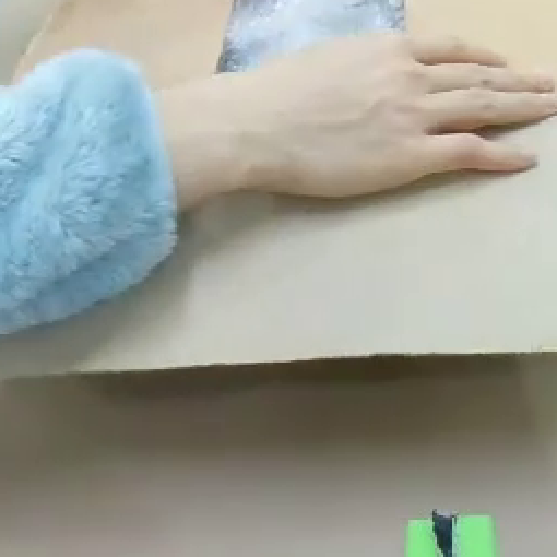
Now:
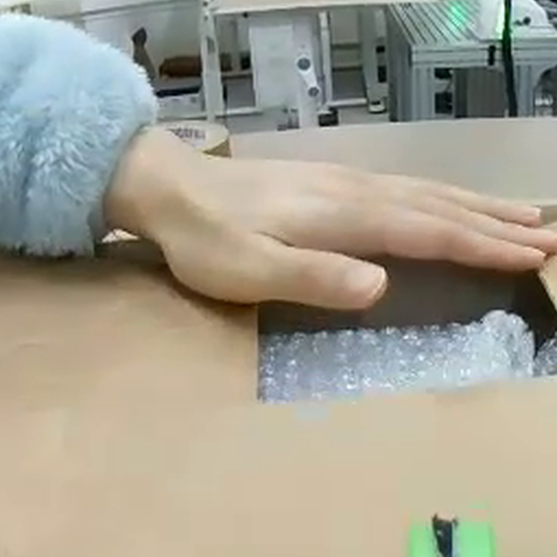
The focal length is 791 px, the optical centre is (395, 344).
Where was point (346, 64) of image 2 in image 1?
out of view
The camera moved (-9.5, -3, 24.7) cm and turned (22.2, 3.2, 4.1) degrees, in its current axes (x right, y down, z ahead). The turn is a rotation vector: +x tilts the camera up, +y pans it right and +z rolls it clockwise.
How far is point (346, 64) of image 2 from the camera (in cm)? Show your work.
In image 1: out of view, so can't triangulate
Estimated depth: about 410.0 cm
